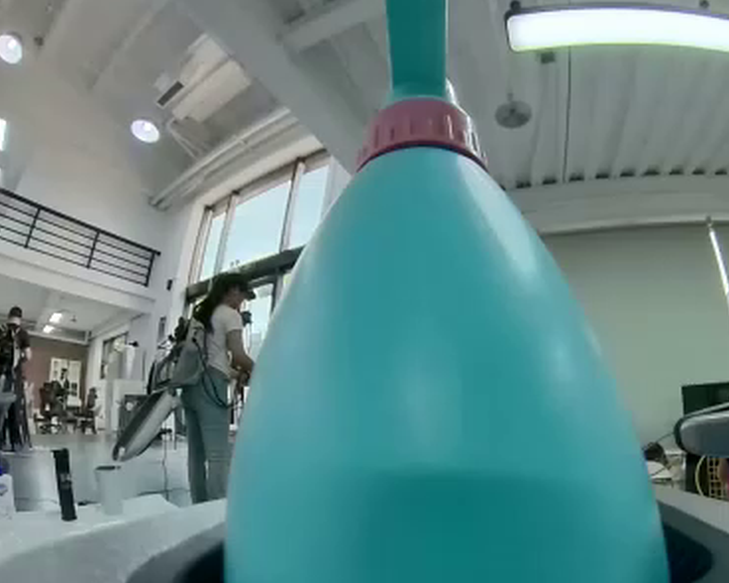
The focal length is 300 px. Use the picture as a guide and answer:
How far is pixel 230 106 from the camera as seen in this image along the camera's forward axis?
4826 mm

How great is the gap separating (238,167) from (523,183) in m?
4.81

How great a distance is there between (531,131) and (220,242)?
5.16 meters

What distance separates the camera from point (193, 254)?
5835mm

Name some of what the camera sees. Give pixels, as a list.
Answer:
- pink collar (416, 133)

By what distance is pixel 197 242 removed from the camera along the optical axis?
5.95 metres

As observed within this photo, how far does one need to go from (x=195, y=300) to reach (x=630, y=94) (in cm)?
636.7

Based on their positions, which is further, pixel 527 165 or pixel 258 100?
pixel 258 100

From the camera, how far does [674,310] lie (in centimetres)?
168.4

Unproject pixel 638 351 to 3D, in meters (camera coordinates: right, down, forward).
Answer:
(2.275, 0.438, 1.783)

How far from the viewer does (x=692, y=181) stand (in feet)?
5.28

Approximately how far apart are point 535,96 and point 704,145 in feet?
4.92

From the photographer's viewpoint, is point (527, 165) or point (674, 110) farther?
point (527, 165)

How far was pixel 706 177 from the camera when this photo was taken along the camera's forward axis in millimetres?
1536

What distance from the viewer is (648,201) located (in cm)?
182.5

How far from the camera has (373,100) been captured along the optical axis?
190.3 cm

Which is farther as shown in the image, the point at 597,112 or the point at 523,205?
the point at 523,205

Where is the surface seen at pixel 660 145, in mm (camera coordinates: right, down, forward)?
(2134, -1290, 1520)
